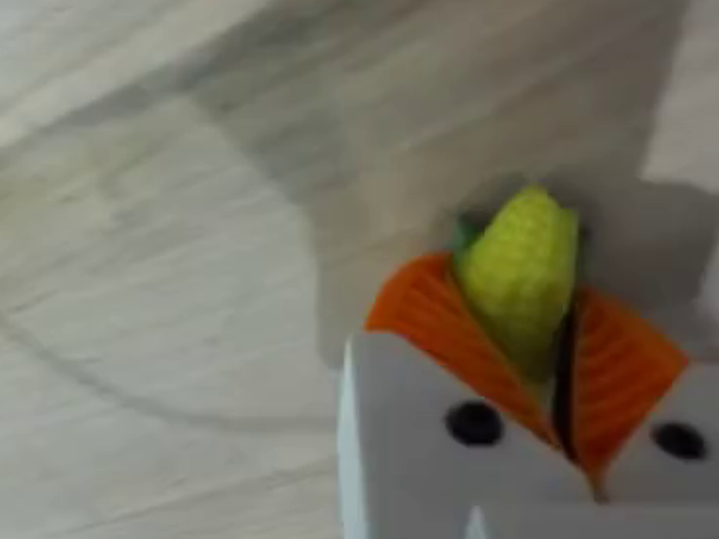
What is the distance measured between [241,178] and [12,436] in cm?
13.5

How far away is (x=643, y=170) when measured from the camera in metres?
0.185

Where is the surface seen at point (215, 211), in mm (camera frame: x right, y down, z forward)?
(-40, -16, 197)

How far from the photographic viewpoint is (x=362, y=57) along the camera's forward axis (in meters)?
0.174

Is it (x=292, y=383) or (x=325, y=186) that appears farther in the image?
(x=292, y=383)

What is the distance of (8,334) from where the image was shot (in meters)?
0.224

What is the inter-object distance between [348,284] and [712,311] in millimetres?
102

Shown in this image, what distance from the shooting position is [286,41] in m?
0.173

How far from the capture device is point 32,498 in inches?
10.37

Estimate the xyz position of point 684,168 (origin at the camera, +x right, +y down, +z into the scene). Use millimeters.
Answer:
(82, -26, 184)

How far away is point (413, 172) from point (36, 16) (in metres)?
0.103

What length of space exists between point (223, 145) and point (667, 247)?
12.2cm

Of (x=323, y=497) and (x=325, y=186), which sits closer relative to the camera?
(x=325, y=186)

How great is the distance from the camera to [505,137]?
18.2 cm

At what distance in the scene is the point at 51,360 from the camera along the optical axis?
0.749 feet

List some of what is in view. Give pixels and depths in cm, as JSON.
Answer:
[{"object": "small yellow-green vegetable", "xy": [520, 264], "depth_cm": 18.5}]

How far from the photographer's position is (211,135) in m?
0.186

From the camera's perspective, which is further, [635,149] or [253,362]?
[253,362]
